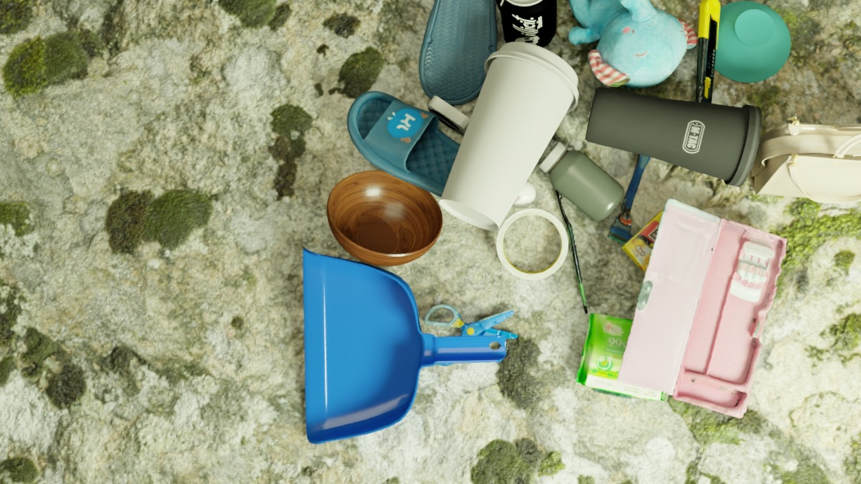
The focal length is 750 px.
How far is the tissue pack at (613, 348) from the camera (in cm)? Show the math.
Edge pixels: (576, 377), (666, 395)
Actual size across the line of sight ≈ 11.6 cm
Size in pixels = √((666 − 576)² + (395 − 377)²) = 92 px
Distance from the camera = focal length × actual size ÷ size in pixels = 750 × 11.6 ÷ 92 = 94.6 cm
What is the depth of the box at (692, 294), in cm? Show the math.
Edge pixels: (725, 219), (680, 400)
Actual size across the line of sight ≈ 23.1 cm
Size in pixels = √((725 − 680)² + (400 − 219)²) = 187 px
Distance from the camera = focal length × actual size ÷ size in pixels = 750 × 23.1 ÷ 187 = 92.6 cm
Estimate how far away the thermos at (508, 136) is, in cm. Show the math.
Edge pixels: (549, 50), (452, 215)
Actual size across the line of sight ≈ 24.4 cm
Size in pixels = √((549 − 452)² + (215 − 50)²) = 191 px
Distance from the camera = focal length × actual size ÷ size in pixels = 750 × 24.4 ÷ 191 = 95.8 cm
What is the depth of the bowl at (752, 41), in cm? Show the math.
Edge pixels: (752, 1), (752, 82)
Actual size across the line of sight ≈ 11.1 cm
Size in pixels = 82 − 1 = 81 px
Distance from the camera = focal length × actual size ÷ size in pixels = 750 × 11.1 ÷ 81 = 102.8 cm
